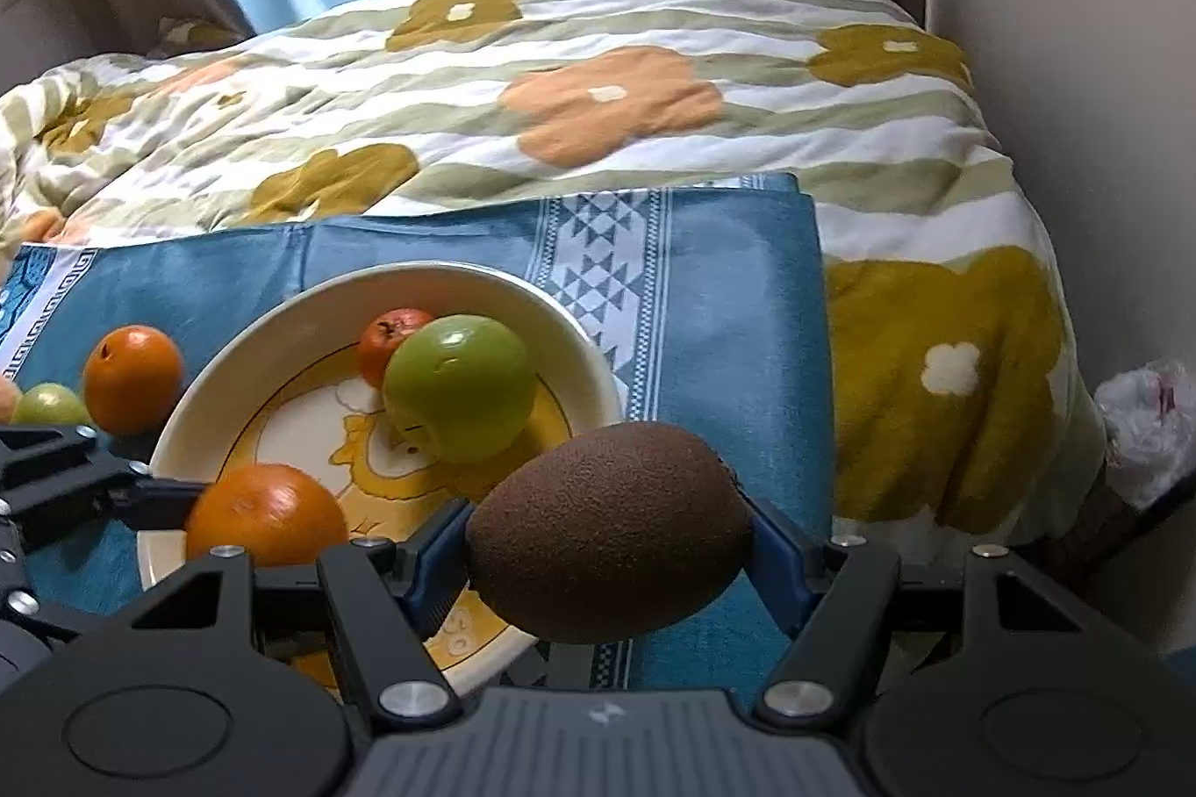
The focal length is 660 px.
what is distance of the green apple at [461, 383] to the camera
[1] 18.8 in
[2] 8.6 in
2
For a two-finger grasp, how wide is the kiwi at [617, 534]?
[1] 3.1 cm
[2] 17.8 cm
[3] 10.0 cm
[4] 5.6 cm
4
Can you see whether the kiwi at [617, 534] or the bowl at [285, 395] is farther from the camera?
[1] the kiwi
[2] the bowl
2
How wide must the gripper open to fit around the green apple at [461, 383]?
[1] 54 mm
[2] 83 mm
1
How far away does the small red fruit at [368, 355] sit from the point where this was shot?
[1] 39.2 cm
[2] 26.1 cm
2
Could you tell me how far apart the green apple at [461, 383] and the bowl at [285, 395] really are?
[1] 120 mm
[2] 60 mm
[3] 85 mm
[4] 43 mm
1
